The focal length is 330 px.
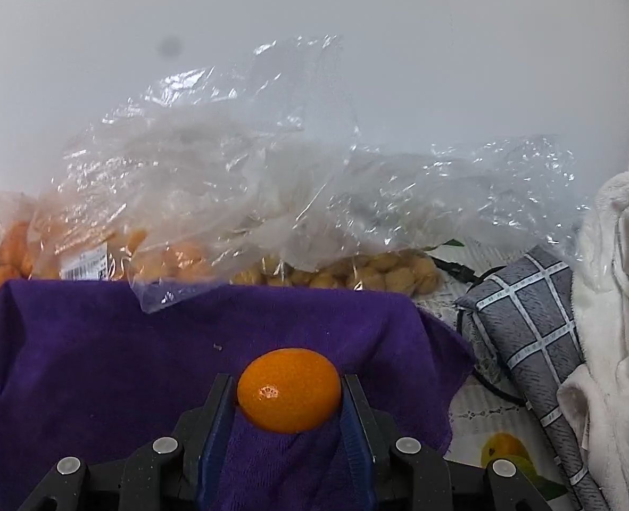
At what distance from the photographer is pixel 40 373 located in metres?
0.16

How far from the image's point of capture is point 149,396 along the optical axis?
16.1 centimetres

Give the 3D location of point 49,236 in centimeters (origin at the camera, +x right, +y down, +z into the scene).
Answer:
(-20.9, -2.4, 19.8)

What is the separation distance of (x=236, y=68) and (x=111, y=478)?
21.2 centimetres

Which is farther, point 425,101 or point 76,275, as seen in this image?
point 425,101

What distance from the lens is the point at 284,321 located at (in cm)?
19.0

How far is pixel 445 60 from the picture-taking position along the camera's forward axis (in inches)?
9.04

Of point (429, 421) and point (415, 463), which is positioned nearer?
point (415, 463)

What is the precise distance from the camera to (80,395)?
155 mm

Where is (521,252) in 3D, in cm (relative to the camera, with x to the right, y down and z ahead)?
(16.4, -0.8, 22.2)

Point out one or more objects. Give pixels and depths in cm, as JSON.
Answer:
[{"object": "grey checked cloth", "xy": [541, 343], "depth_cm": 16.7}]

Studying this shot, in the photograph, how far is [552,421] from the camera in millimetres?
133

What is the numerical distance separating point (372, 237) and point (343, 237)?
1.5 centimetres

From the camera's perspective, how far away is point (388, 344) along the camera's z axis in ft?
0.58

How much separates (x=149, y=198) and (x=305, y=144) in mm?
120

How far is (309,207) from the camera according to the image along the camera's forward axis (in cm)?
18.9

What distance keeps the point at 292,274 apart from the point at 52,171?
0.868ft

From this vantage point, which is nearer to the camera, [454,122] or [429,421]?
[429,421]
